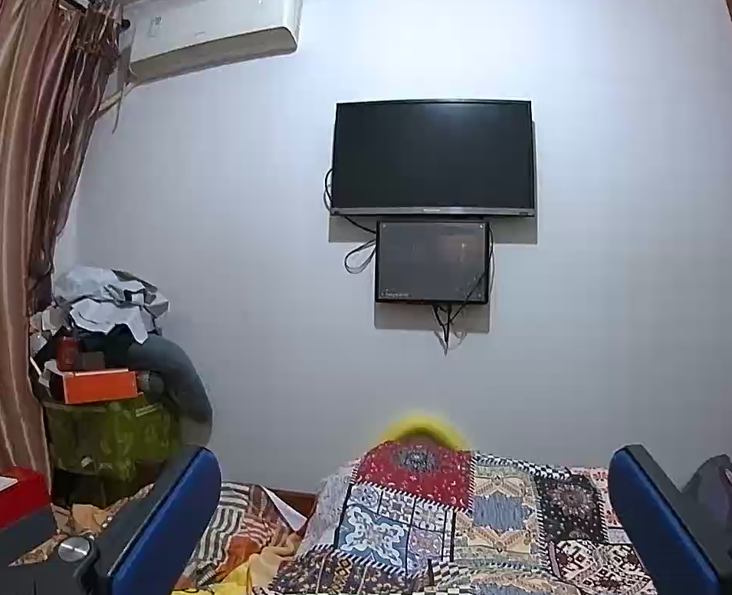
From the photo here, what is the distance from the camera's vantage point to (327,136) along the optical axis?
5.821 feet

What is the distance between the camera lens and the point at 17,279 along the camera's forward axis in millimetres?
1541

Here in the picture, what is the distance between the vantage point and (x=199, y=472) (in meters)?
0.110

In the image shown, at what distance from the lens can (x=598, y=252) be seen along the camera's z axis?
156.3 centimetres

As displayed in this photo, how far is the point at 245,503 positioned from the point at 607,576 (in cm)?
89.3

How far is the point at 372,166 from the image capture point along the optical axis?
1667 millimetres

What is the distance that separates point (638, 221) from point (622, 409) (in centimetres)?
71.6

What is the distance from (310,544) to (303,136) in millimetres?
1504

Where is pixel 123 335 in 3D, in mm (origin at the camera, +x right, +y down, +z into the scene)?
(-895, 129, 1563)

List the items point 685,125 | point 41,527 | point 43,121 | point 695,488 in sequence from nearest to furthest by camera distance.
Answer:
point 41,527 → point 695,488 → point 685,125 → point 43,121

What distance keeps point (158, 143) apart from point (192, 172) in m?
0.268

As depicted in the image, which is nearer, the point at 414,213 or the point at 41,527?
the point at 41,527

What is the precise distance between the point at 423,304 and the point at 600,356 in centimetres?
68.4

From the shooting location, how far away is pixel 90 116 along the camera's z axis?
1916 millimetres

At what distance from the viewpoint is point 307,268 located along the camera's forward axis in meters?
1.781

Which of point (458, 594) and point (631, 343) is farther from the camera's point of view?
point (631, 343)

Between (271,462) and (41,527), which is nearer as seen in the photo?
(41,527)

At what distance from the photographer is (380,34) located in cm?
174.1

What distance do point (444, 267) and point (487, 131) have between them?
0.521m

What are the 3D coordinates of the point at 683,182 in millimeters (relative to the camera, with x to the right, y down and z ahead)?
(1215, -464, 1489)

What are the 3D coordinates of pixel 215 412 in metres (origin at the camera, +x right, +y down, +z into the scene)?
(-0.636, 0.471, 1.855)

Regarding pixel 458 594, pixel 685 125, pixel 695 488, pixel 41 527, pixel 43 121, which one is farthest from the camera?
pixel 43 121

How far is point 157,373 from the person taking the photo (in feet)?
5.411
